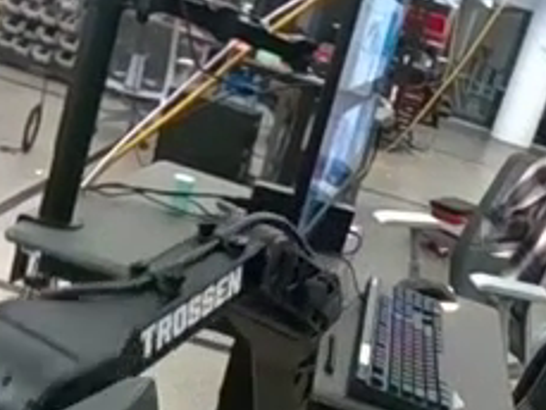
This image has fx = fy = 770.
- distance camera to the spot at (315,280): 60.4 cm
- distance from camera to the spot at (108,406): 9.4 cm
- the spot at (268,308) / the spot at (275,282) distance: 2.1 cm
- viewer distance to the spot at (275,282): 58.3 cm
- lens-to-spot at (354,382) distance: 111.4 cm
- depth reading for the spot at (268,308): 58.3 cm
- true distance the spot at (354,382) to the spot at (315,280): 55.5 cm
